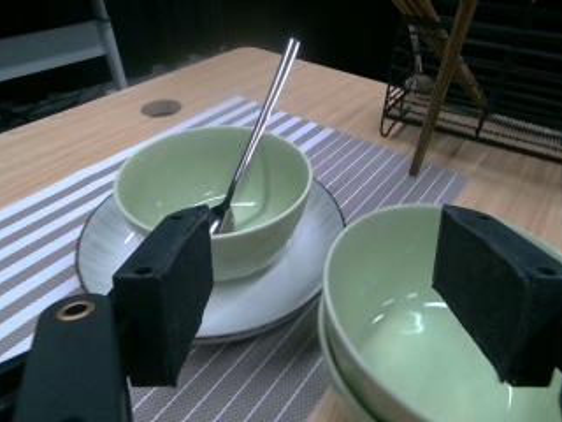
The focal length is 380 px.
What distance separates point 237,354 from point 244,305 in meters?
0.03

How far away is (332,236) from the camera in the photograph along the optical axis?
267 mm

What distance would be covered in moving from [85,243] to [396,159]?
293mm

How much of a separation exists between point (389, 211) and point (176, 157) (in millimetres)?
160

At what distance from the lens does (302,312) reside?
0.25 metres

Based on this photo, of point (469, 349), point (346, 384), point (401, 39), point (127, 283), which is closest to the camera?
point (127, 283)

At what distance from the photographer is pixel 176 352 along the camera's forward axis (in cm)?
7.6

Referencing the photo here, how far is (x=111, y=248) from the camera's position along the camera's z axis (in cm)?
27.0

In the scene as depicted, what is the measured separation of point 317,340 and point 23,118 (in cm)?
202.9

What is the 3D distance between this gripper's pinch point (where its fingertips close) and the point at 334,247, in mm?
60

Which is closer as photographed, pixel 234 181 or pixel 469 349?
pixel 469 349

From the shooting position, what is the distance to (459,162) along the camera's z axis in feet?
1.27

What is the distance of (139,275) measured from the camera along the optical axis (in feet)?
0.22

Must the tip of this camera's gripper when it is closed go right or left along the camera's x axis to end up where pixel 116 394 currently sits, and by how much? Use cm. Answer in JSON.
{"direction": "left", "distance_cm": 3.2}

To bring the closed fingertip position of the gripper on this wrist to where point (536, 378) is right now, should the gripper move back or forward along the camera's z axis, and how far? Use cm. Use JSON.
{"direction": "back", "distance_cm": 4.2}

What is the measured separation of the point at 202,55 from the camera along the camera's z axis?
2428 mm

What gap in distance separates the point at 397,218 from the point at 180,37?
240.1 cm

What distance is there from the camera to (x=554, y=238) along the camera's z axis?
0.30 meters

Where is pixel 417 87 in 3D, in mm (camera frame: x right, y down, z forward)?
(150, -136, 416)

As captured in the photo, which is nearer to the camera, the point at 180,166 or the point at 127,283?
the point at 127,283

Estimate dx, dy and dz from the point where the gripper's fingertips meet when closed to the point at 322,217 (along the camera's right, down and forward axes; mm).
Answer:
(20, -3, 173)

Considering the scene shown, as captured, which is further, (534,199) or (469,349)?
(534,199)

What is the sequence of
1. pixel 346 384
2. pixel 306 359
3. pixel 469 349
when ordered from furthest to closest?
pixel 306 359
pixel 469 349
pixel 346 384

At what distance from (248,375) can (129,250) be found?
0.416 feet

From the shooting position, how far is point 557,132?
1.412 feet

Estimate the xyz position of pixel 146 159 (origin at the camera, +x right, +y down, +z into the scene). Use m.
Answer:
(-0.091, -0.035, 0.260)

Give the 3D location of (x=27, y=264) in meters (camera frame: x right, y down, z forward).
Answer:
(-0.184, 0.039, 0.278)
